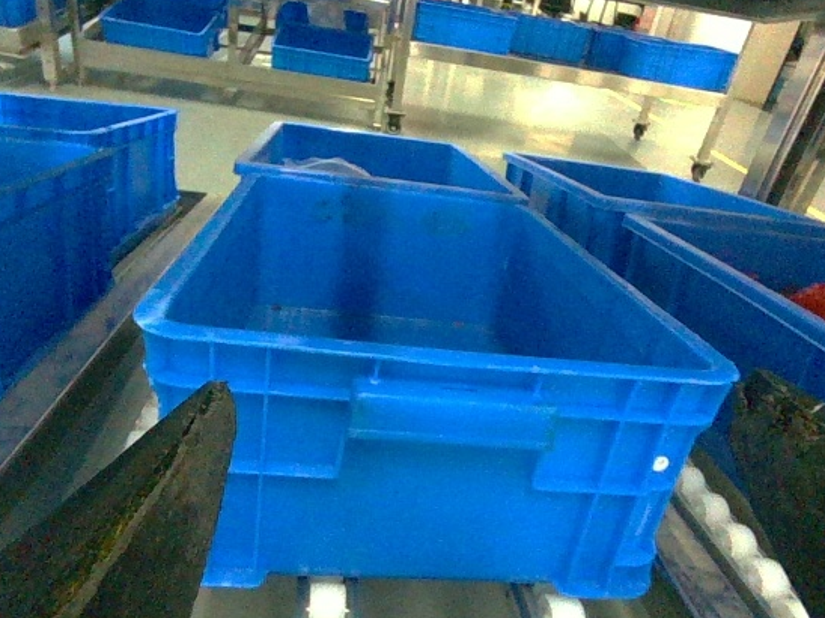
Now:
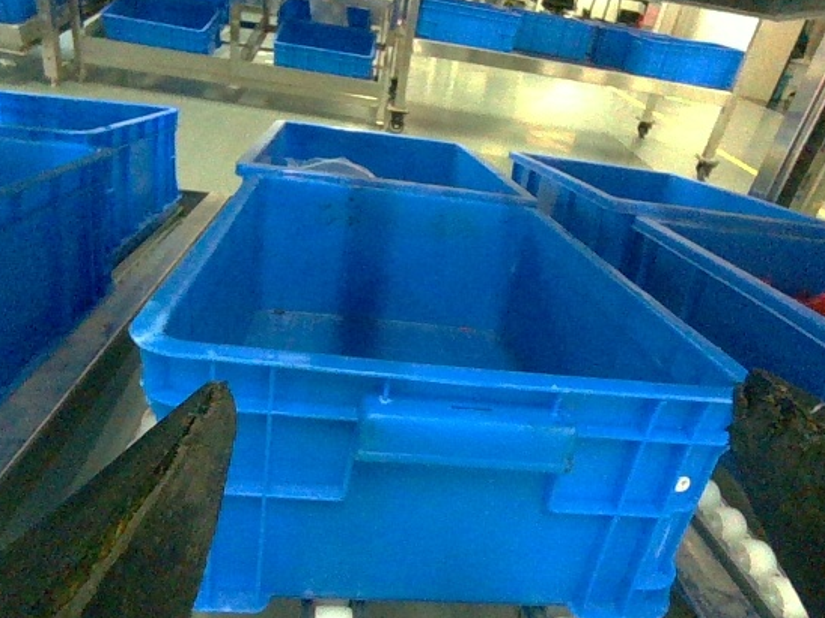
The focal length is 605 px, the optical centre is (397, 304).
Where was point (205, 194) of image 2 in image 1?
[203, 195]
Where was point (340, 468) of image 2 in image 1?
[334, 446]
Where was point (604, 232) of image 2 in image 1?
[595, 229]
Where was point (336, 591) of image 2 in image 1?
[330, 568]
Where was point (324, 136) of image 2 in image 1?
[321, 137]
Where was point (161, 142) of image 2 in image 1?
[161, 142]
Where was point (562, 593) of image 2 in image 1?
[547, 569]
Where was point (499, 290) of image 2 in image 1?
[491, 286]
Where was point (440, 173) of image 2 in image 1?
[434, 172]
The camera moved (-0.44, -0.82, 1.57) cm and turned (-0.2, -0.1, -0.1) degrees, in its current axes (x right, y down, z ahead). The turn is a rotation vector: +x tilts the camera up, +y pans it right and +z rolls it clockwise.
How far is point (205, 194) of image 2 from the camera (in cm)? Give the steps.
Same point in image 1: (203, 195)
Lens distortion: small
Without the rotation = (203, 195) rotated by (0.2, 0.1, 0.1) degrees = (204, 193)
Parallax in x = 204 - 205 = -1 px, too small to triangulate
Depth ≈ 111.0 cm
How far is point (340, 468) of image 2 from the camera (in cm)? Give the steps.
Same point in image 1: (334, 446)
Lens distortion: small
Without the rotation = (334, 446) rotated by (0.2, 0.1, 0.1) degrees = (335, 444)
Parallax in y = 444 - 468 = -24 px
Pixels from centre = 444 - 304 = 140 px
Depth = (focal length · move down - pixels from centre · move ahead) / parallax = (605 · (-0.82) - 140 · 1.57) / (-24) = (-496.1 - 219.8) / (-24) = -715.9 / (-24) = 29.8 cm
